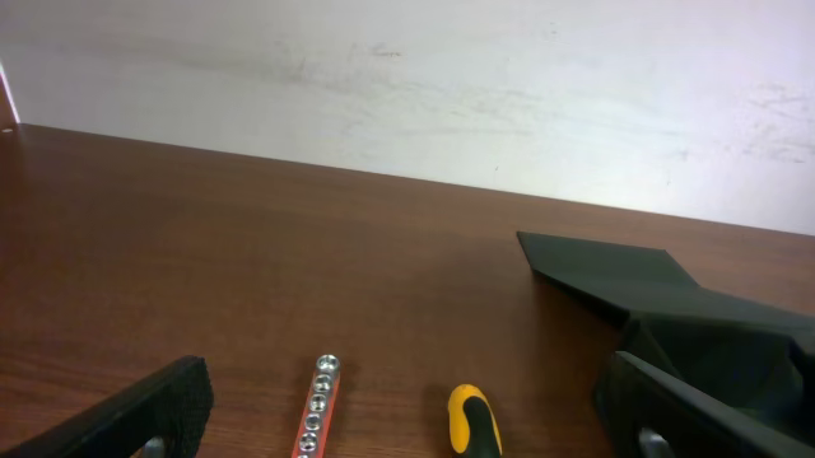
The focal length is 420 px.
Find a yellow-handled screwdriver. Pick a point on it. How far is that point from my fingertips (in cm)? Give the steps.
Where the fingertips would meet: at (405, 376), depth ≈ 9.5 cm
Yellow-handled screwdriver: at (474, 426), depth ≈ 24.3 cm
Ahead = object depth − fingertip depth = 24.3 − 9.5 = 14.8 cm
Right of the fingertips ≈ 3.9 cm
Down from the fingertips ≈ 8.3 cm
Distance = √(ahead² + right² + down²) = √(14.8² + 3.9² + 8.3²) = 17.4 cm
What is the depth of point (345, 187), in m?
0.568
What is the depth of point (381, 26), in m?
0.532
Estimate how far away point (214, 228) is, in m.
0.434
